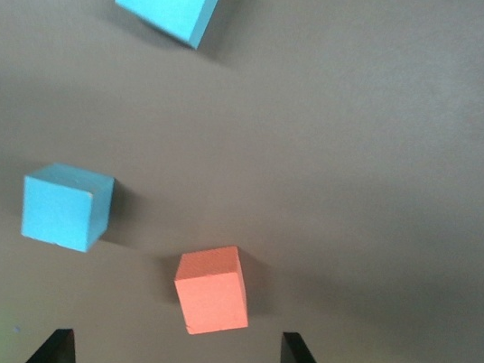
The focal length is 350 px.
If the photo were a map with north at the top, would the orange block at (213, 289) be south of the light blue block at (64, 207)?
Yes

If the image's left-right axis were reversed, which side of the orange block at (213, 289) would the light blue block at (64, 207) be on: right or left?
Right

